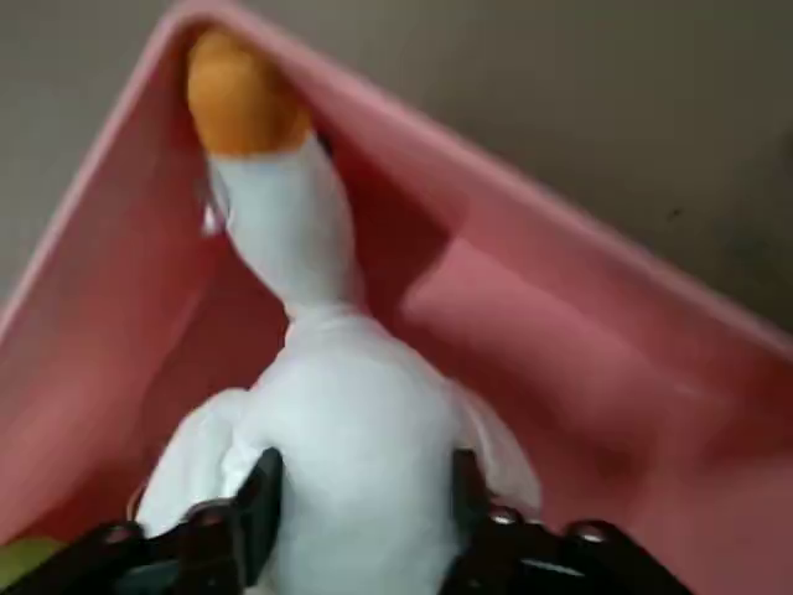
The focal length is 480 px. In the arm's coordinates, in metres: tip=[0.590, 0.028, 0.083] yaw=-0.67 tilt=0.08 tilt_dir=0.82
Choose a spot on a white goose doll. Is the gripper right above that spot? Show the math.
White goose doll: at (328, 433)
Where the gripper would land: (371, 467)
Error right in the picture ≈ -0.011 m
Error up in the picture ≈ 0.018 m
Picture right, in the arm's axes = (cos(yaw), sin(yaw)) = (cos(-0.67), sin(-0.67)) = (0.784, -0.621)
Picture up, in the arm's axes = (-sin(yaw), cos(yaw)) = (0.621, 0.784)
Move = error right × picture right + error up × picture up = -0.011 × (0.784, -0.621) + 0.018 × (0.621, 0.784) = (0.003, 0.021) m
New position = tip + move = (0.590, 0.028) + (0.003, 0.021) = (0.593, 0.049) m
Distance to move = √(0.003² + 0.021²) = 0.021 m
Lined up (within 0.02 m)? 0.021 ≥ 0.02, so no
